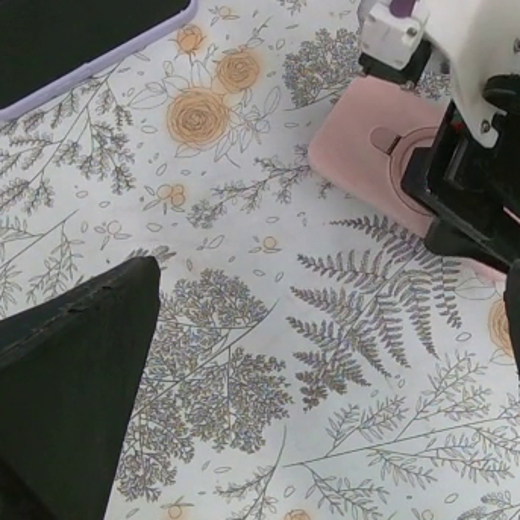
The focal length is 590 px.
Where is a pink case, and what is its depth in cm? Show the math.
Position in the image: (379, 122)
Opposite edges: (361, 199), (421, 99)
Apparent size = sqrt((421 - 361)**2 + (199 - 99)**2) = 117 px
True size ~ 7.4 cm
Depth = focal length * true size / apparent size = 590 * 7.4 / 117 = 37.3 cm
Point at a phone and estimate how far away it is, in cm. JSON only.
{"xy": [88, 14], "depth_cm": 37.7}
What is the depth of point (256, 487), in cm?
32.8
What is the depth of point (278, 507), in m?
0.326
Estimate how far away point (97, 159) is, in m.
0.366
